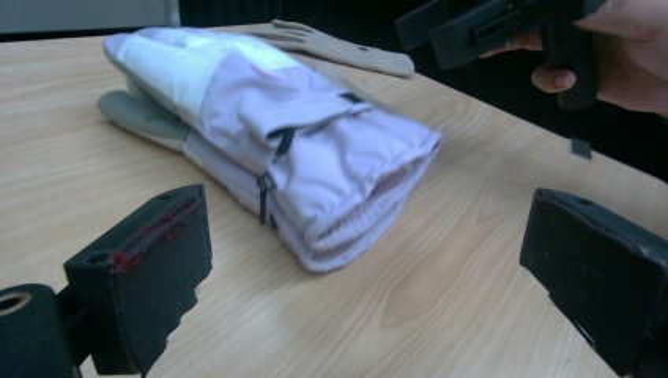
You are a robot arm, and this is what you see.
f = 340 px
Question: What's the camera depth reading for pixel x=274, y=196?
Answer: 7.2 inches.

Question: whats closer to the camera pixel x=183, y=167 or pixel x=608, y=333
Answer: Pixel x=608, y=333.

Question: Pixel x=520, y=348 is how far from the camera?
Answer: 7.1 inches.

